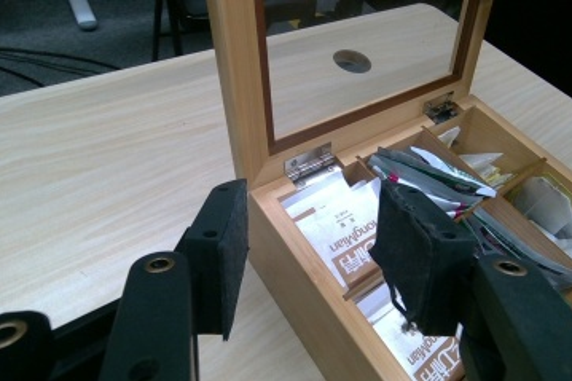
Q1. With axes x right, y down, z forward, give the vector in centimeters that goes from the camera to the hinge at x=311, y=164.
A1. (1.8, -1.6, 22.4)

